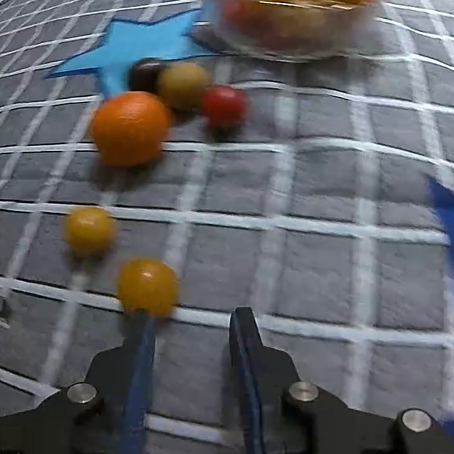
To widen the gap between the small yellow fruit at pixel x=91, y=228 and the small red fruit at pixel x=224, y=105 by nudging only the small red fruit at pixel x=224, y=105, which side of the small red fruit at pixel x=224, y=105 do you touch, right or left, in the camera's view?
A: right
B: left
B
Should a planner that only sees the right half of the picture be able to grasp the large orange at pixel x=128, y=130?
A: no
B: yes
A
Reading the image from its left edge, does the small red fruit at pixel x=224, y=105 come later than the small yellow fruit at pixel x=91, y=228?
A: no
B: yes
B
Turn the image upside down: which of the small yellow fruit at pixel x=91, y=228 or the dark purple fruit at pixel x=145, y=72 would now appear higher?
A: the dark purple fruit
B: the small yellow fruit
B
